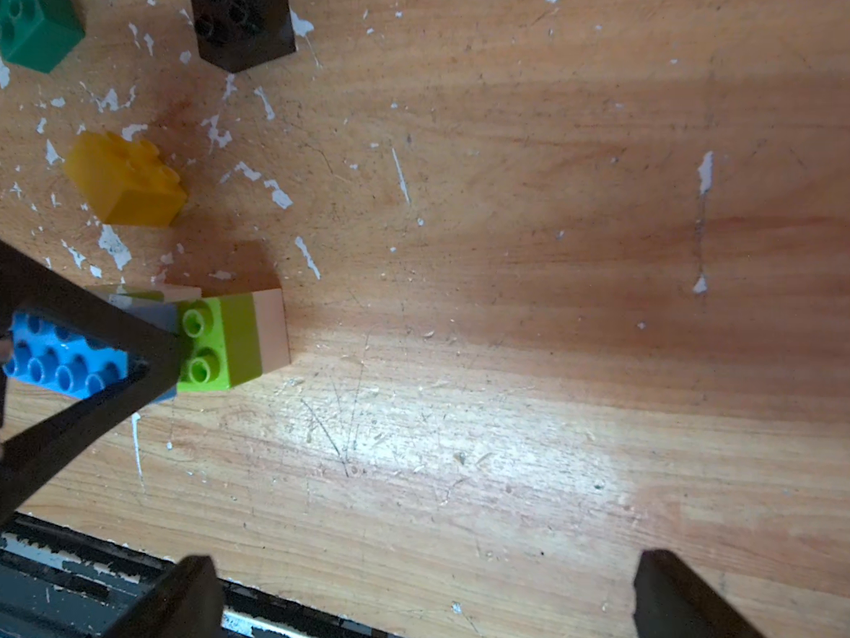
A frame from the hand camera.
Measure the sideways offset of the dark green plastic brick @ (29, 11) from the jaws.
18.0 centimetres to the left
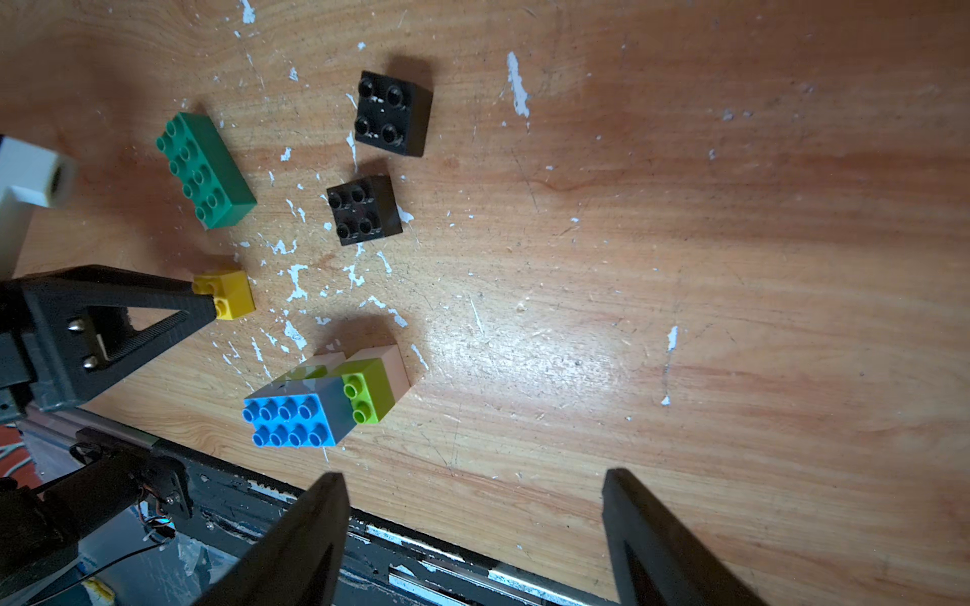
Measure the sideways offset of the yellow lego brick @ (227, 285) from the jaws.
18.8 centimetres to the left
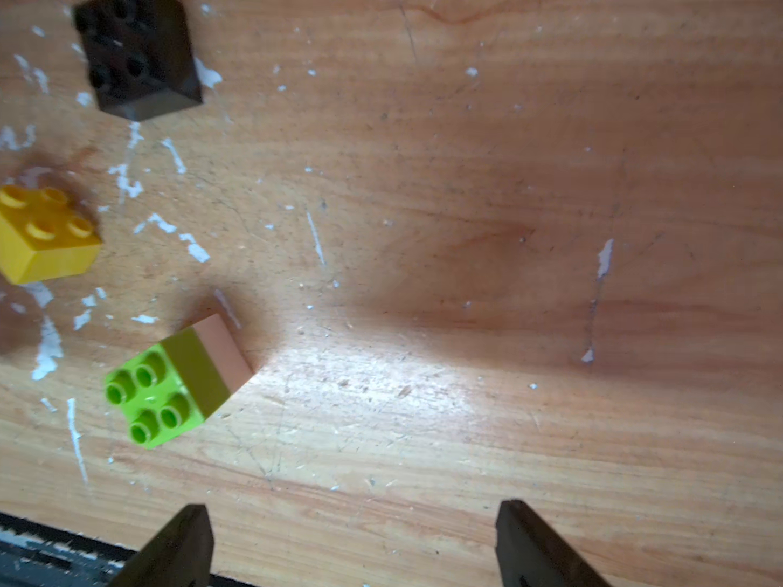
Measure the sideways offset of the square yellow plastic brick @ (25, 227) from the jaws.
13.0 centimetres to the left
